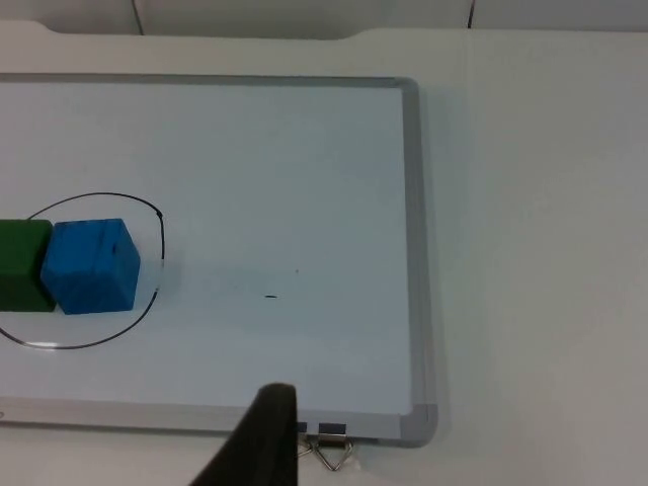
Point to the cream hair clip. not in the image
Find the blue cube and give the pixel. (91, 266)
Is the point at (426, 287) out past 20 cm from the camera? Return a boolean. true
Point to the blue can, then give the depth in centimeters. can't see any blue can
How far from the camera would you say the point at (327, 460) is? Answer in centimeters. 39.7 cm
